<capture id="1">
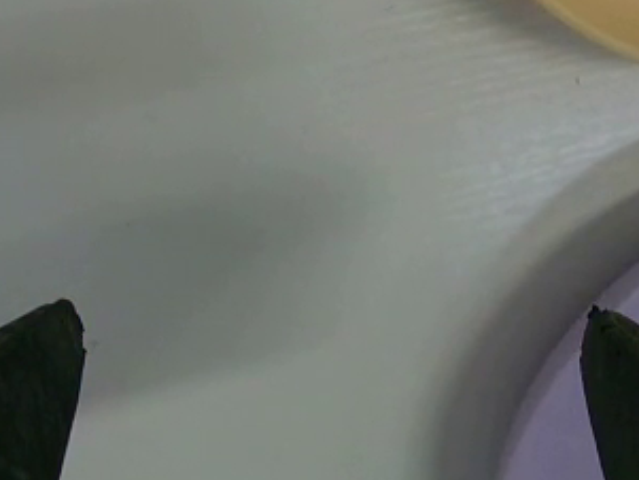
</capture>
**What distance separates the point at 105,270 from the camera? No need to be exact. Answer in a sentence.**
Looking through the camera, the point at 105,270 is about 8 inches away.

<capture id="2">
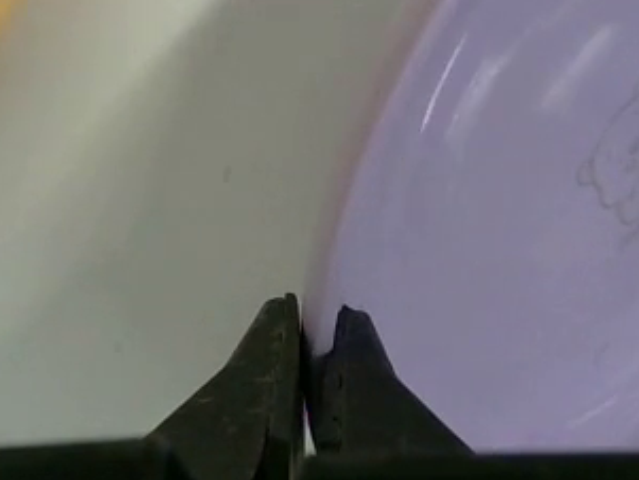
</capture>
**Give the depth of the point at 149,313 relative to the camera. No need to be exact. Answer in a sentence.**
Looking through the camera, the point at 149,313 is about 10 inches away.

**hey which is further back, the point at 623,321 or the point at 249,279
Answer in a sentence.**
Between the point at 623,321 and the point at 249,279, the more distant from the lens is the point at 249,279.

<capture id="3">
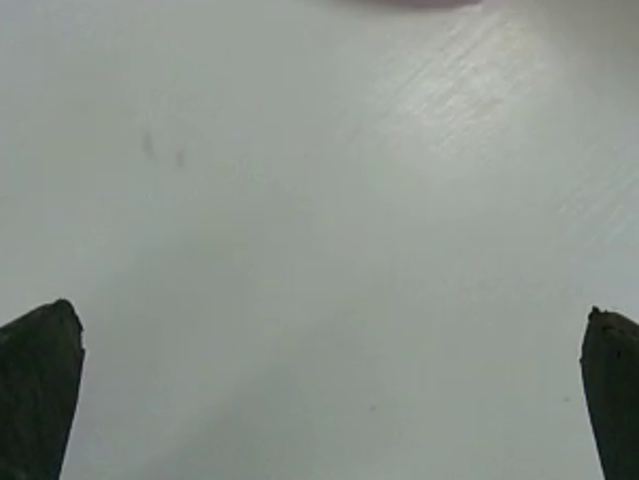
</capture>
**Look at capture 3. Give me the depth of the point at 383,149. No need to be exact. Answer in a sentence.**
The point at 383,149 sits 16 inches from the camera.

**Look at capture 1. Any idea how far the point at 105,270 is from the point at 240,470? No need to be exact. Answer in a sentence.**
The direct distance between the point at 105,270 and the point at 240,470 works out to 3 inches.

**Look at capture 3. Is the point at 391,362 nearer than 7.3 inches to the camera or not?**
No.

